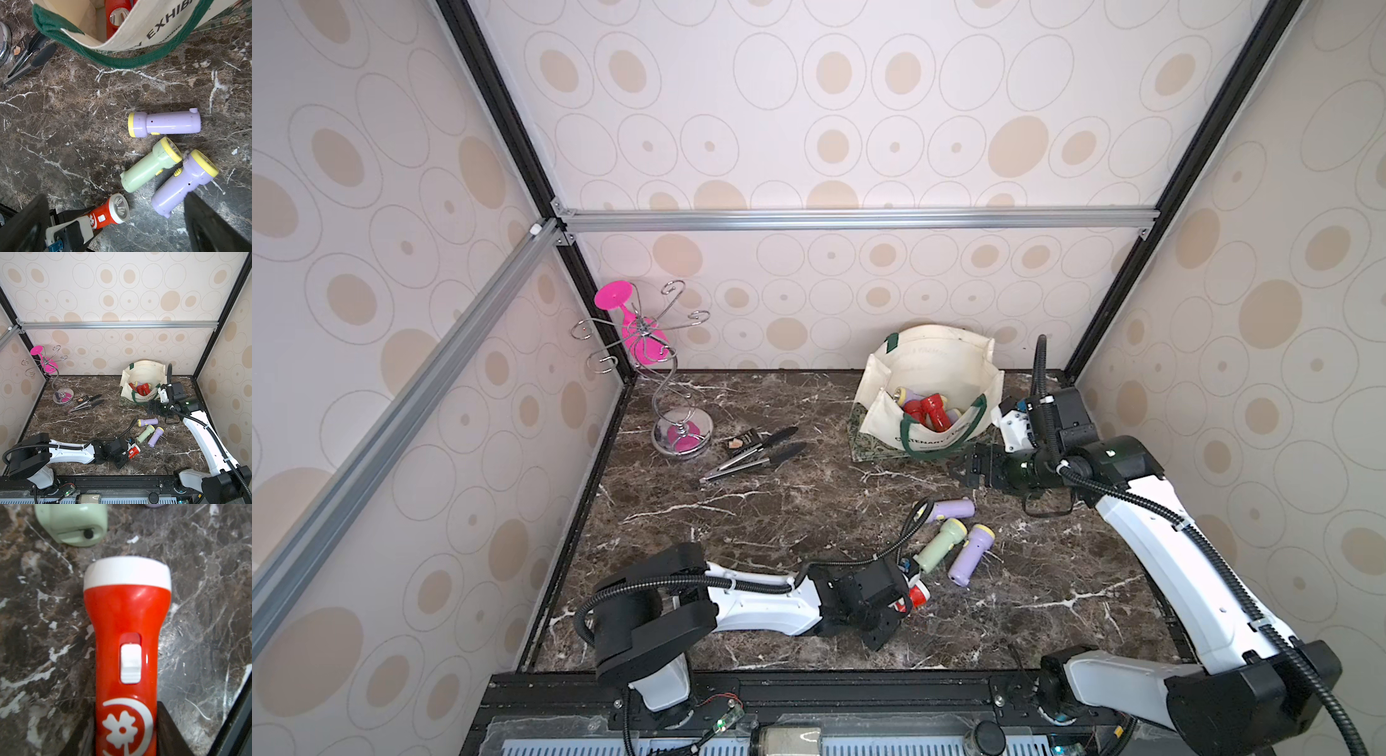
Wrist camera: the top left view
[request] How far forward is the pale green flashlight located at 148,168, measured from the fingertips along where the gripper points? A rough figure will do. Reply in plain English.
[reply] It's 6 inches.
[request] Give me the side offset to the lilac flashlight located at 182,182, measured from the fingertips. A rough figure will do. Reply in plain English.
[reply] Just about 4 inches right.
[request] Checking alignment with the pale green flashlight located at 148,168: does the arm go left or right? Reply in plain English.
[reply] Right!
[request] gripper pushed 6.3 inches where it points... still short of the lilac flashlight located at 182,182? Yes or no?
[reply] no
